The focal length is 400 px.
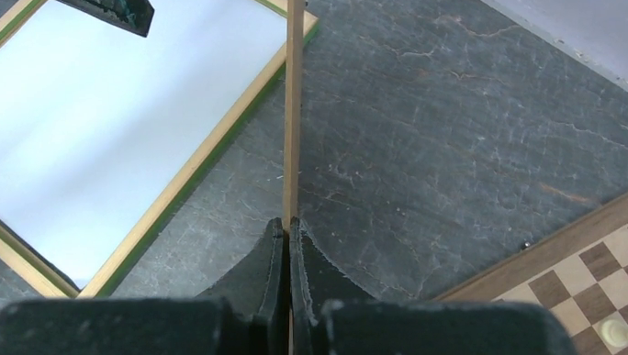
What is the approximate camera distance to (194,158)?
0.445 metres

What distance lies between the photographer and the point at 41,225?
1.398ft

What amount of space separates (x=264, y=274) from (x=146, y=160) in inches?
15.99

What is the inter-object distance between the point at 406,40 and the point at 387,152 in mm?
152

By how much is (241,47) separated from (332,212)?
0.237m

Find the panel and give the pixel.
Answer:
[295, 87]

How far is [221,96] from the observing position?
47.5 cm

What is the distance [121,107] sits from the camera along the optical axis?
468mm

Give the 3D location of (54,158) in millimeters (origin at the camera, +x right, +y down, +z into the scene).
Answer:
(-307, -23, 449)

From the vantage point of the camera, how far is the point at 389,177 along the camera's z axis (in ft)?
1.491

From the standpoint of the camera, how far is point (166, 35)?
49.7cm

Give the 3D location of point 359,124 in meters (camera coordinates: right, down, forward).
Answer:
(0.053, -0.063, 0.471)

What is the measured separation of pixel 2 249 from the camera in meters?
0.402

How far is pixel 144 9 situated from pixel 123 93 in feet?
1.115

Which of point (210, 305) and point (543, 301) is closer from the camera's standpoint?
point (210, 305)

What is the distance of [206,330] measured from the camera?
1.32 inches

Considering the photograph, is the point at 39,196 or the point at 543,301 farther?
the point at 39,196

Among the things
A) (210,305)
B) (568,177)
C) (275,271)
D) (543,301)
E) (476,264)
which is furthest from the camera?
(568,177)
